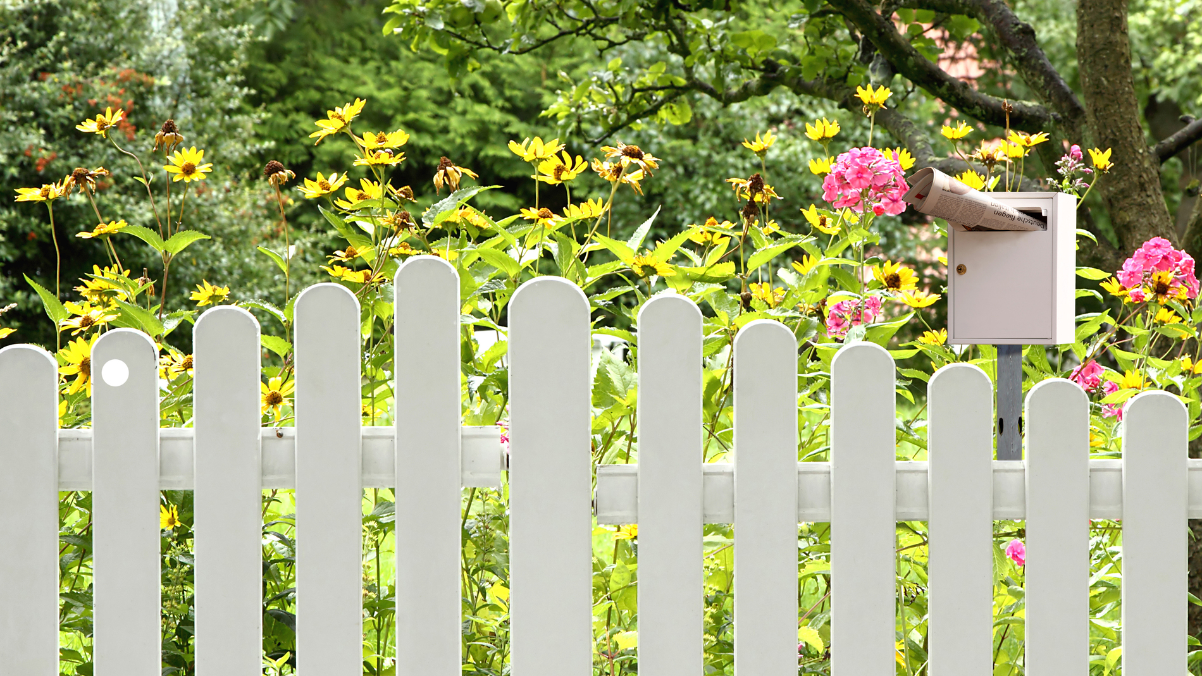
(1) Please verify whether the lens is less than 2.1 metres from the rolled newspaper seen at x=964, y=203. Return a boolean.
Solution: false
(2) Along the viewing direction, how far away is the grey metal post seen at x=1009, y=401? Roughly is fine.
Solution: About 2.73 metres.
